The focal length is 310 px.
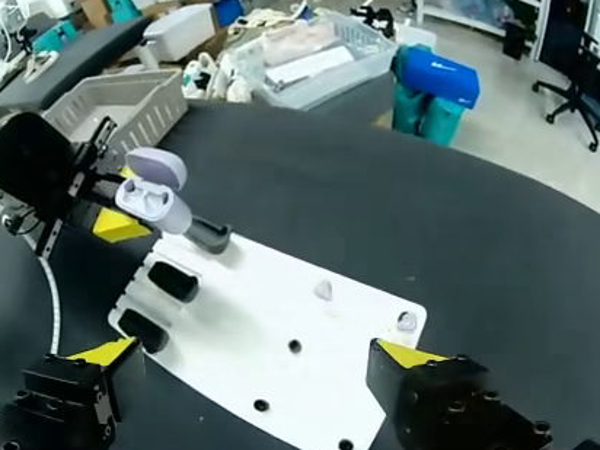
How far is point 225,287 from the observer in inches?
11.61

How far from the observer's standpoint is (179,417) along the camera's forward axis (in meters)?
0.233

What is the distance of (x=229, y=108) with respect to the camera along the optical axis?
0.478 m

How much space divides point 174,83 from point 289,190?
0.905 feet

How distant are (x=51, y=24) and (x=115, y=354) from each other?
4.754 meters

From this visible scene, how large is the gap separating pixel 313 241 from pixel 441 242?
0.140 metres

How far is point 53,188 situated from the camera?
19.6 cm

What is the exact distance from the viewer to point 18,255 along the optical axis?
367mm

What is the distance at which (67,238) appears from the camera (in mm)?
368

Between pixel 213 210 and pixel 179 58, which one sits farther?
pixel 179 58

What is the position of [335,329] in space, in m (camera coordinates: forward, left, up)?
(0.262, -0.034, -0.093)

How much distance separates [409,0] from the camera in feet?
8.734

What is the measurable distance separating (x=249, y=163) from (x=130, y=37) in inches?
48.73

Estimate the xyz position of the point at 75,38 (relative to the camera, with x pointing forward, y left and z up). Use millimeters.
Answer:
(1316, 1399, 1246)

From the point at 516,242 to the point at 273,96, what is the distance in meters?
0.506

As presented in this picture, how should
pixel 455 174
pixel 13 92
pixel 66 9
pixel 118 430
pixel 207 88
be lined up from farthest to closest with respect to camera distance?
pixel 66 9 → pixel 13 92 → pixel 207 88 → pixel 455 174 → pixel 118 430

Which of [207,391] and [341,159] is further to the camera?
[341,159]

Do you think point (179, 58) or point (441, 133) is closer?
point (441, 133)

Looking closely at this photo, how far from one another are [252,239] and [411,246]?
171mm

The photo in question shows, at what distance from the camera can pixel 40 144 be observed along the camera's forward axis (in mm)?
176

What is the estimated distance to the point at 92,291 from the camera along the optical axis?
314 mm

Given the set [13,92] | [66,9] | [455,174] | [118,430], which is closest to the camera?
[118,430]

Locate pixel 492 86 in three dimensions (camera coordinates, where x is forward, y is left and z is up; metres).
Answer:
(1.688, -1.386, 0.953)
